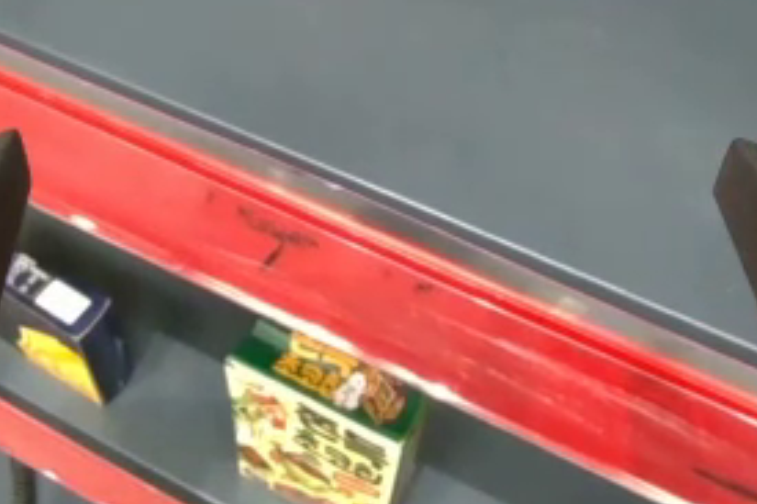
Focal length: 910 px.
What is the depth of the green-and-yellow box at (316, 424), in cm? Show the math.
Real span ≈ 11.2 cm
Edge pixels: (227, 375), (408, 475)
Span in the image = √((408 − 227)² + (475 − 375)²) = 207 px
Depth = focal length × real span ÷ span in the image = 910 × 11.2 ÷ 207 = 49.2 cm
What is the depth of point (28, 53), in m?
0.269
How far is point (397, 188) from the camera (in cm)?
24.4
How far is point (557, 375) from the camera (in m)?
0.232
